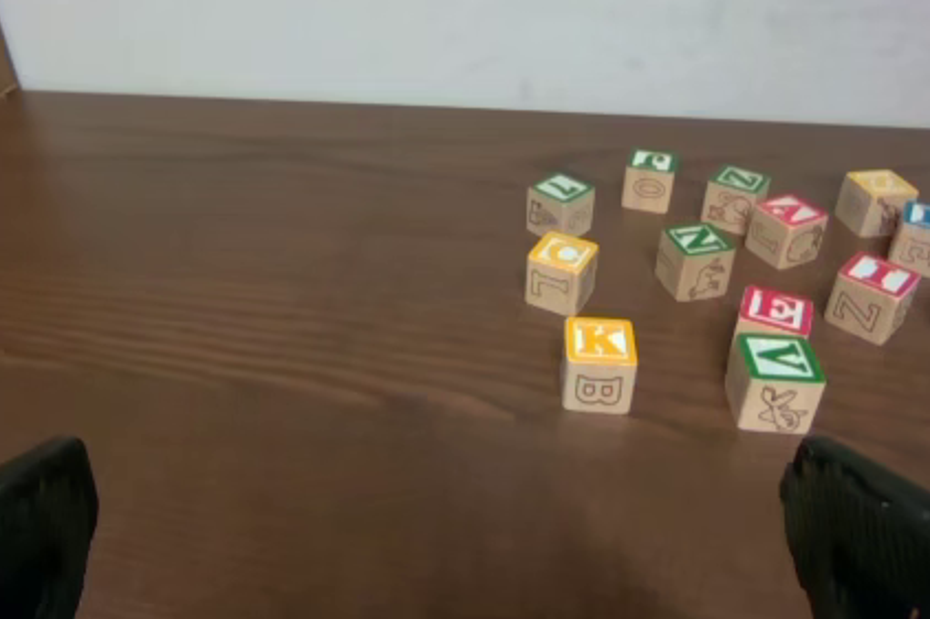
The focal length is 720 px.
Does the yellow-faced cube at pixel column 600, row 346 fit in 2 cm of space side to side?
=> no
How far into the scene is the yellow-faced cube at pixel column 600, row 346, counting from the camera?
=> 31.3 cm
